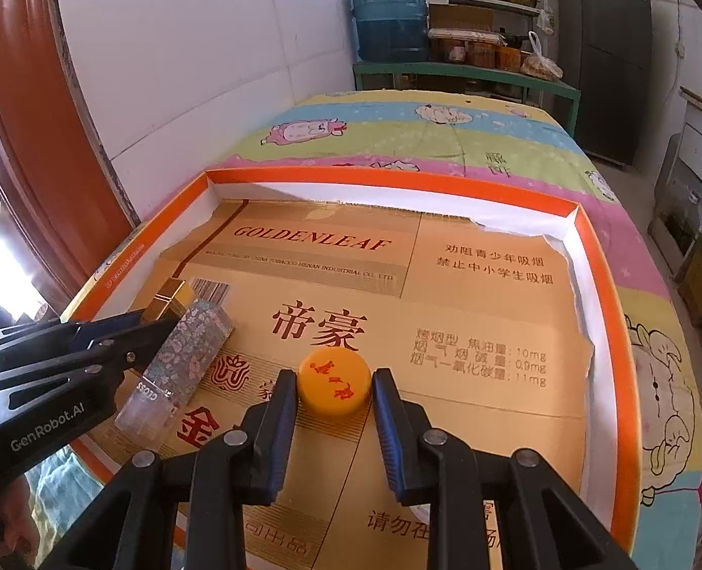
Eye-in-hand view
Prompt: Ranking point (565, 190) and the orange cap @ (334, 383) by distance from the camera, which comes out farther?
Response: point (565, 190)

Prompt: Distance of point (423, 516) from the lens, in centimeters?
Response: 8.9 centimeters

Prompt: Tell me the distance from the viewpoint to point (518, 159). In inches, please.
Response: 11.1 inches

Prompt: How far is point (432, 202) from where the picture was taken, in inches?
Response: 8.0 inches

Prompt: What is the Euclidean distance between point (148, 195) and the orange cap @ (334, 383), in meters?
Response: 0.312 meters

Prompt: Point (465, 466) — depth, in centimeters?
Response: 6.2 centimeters

